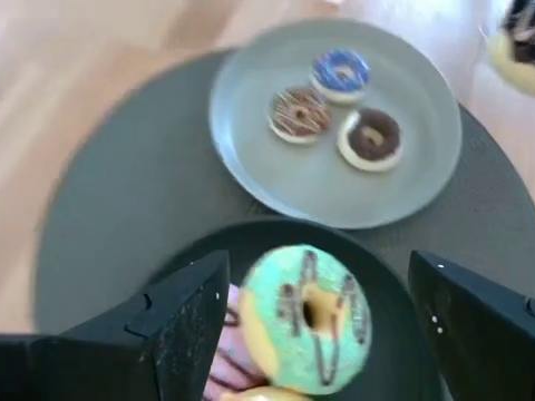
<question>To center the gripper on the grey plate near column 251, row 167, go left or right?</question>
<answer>left</answer>
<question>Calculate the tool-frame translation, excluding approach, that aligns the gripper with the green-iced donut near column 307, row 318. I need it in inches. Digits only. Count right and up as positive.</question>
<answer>0.2, -2.7</answer>
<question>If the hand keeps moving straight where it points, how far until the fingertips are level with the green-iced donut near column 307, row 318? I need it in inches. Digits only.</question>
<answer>2.6</answer>
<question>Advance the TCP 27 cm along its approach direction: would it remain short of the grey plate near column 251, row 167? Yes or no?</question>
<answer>no</answer>
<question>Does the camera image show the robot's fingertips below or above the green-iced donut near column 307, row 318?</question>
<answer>above</answer>
